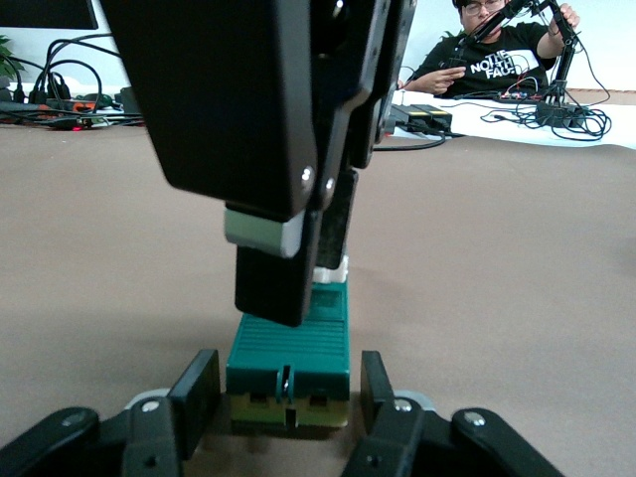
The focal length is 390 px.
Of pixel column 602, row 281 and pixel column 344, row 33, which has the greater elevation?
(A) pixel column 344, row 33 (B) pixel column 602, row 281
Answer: A
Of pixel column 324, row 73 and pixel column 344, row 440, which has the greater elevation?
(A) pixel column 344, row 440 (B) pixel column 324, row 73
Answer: B
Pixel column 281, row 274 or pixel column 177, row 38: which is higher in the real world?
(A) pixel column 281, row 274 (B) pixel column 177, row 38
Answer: B
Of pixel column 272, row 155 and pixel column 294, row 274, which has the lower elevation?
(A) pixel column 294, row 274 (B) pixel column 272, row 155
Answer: A
